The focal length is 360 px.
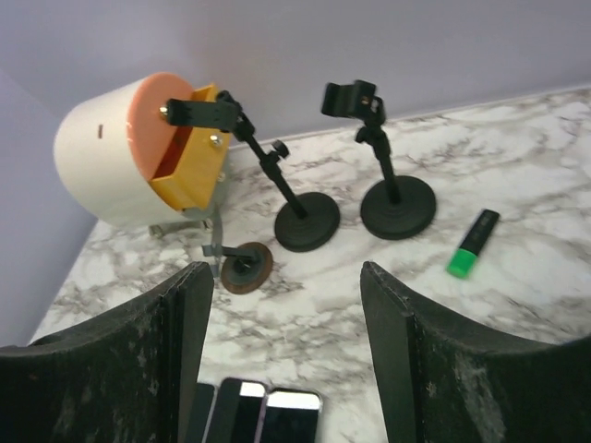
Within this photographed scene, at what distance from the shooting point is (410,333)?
0.269 ft

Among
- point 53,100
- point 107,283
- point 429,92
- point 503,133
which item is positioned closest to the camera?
point 503,133

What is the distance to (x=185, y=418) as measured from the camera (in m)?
0.12

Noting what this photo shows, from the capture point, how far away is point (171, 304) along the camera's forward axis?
4.02 inches

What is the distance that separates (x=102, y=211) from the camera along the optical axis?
0.60m

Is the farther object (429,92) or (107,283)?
(107,283)

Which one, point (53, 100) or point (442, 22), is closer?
point (442, 22)

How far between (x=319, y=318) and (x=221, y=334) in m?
0.15

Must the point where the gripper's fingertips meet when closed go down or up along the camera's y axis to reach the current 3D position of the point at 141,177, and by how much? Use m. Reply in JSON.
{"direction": "up", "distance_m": 0.086}

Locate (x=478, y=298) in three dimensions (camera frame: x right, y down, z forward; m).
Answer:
(0.217, 0.090, 0.433)

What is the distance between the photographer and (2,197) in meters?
0.71

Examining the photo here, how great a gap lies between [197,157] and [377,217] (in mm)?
287

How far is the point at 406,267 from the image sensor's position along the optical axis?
1.609 feet

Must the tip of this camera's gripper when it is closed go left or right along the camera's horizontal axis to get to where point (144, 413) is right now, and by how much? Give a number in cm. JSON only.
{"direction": "left", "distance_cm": 3.1}

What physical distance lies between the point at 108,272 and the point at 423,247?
59.7 cm

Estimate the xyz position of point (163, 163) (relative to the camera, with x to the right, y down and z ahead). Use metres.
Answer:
(-0.206, -0.093, 0.553)

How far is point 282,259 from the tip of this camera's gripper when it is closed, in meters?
0.43

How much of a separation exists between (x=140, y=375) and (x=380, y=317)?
0.07 meters

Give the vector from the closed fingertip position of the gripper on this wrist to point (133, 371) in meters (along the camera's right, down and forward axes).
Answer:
(-0.031, 0.013, -0.069)

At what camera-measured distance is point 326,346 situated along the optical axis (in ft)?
1.54

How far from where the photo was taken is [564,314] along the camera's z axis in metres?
0.39

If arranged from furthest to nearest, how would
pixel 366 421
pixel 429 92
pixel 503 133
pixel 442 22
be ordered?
pixel 429 92, pixel 503 133, pixel 442 22, pixel 366 421

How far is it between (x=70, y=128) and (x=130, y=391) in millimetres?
605

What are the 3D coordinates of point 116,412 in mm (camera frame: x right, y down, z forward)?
(-37, 38, 73)

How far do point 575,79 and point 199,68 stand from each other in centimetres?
62.3

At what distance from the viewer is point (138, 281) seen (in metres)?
0.67

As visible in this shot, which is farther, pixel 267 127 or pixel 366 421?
pixel 267 127
